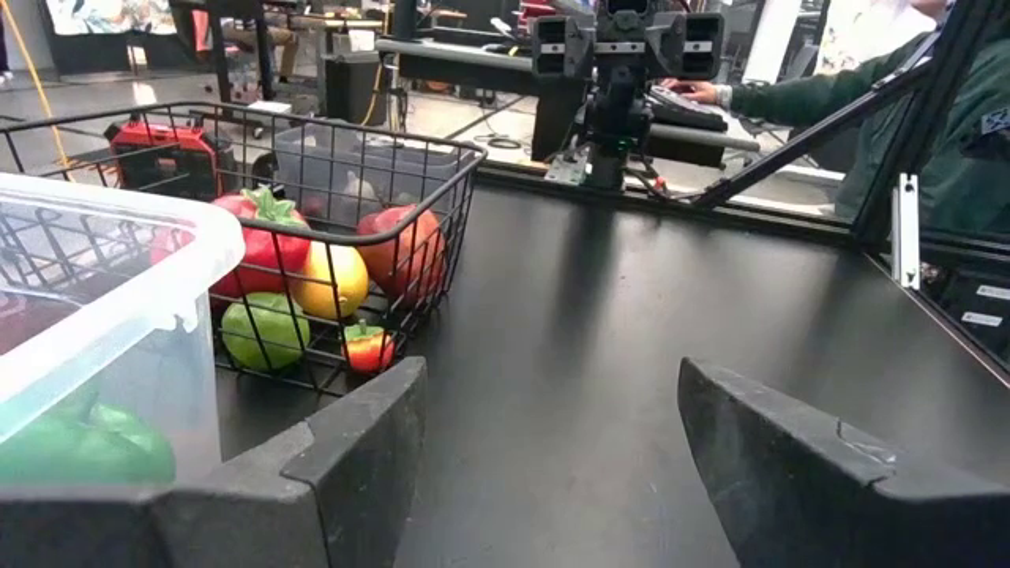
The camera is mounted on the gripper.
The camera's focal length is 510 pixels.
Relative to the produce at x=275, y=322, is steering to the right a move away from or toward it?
away from
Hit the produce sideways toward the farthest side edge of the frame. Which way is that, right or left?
right
